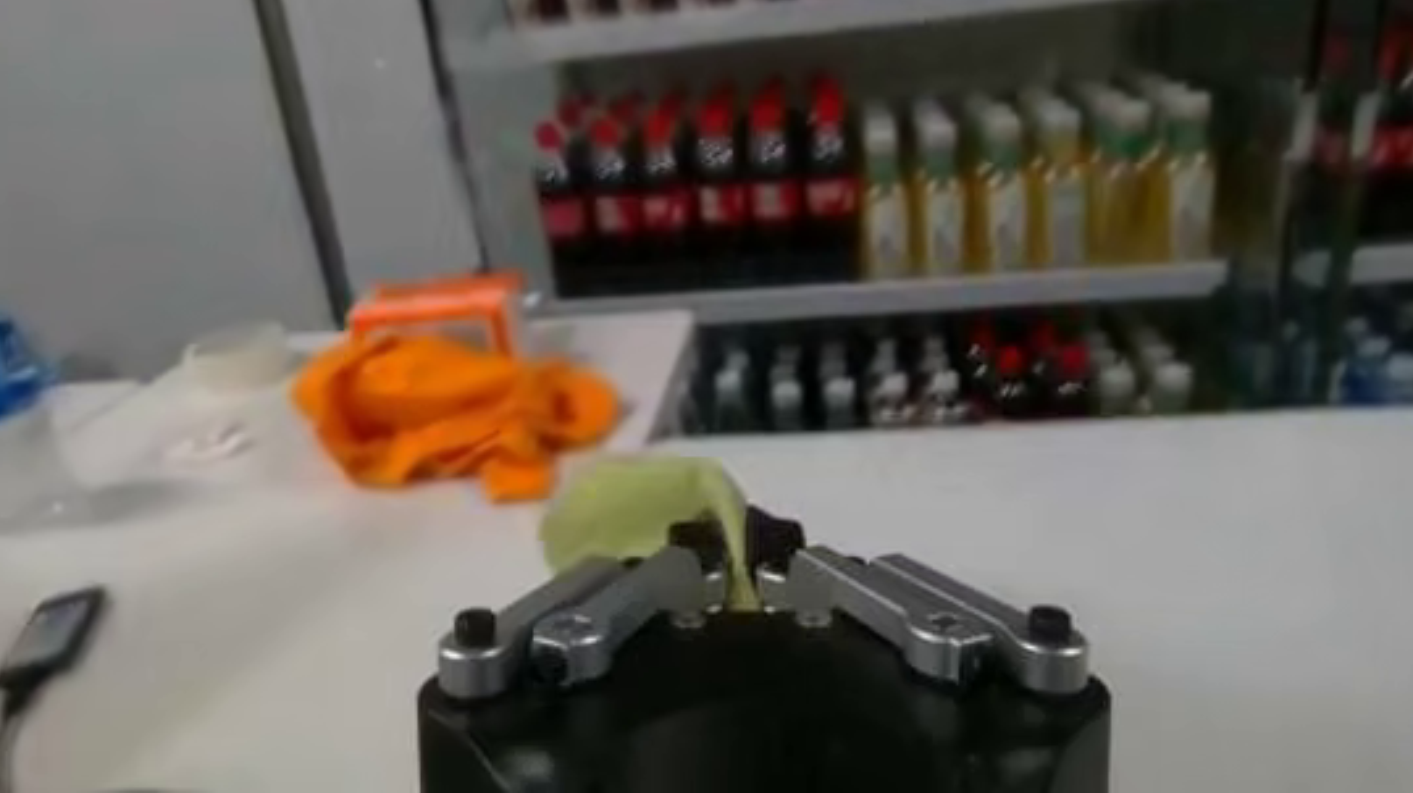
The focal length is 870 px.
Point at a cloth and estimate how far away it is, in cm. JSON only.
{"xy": [421, 405], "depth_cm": 68.7}
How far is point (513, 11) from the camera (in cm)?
109.5
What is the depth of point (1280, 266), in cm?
96.7
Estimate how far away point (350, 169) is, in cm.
178.8
